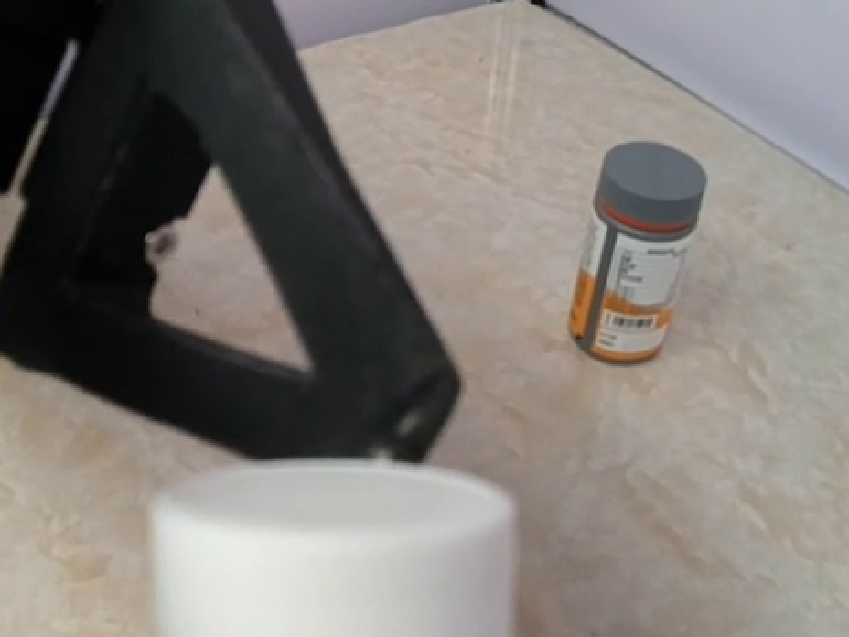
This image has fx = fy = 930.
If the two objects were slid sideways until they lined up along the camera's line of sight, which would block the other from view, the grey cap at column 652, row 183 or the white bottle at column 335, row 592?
the white bottle
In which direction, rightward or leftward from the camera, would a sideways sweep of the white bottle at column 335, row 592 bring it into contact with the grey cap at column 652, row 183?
rightward
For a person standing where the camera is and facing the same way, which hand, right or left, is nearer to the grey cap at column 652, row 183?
right
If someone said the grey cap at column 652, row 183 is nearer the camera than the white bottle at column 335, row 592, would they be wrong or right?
wrong
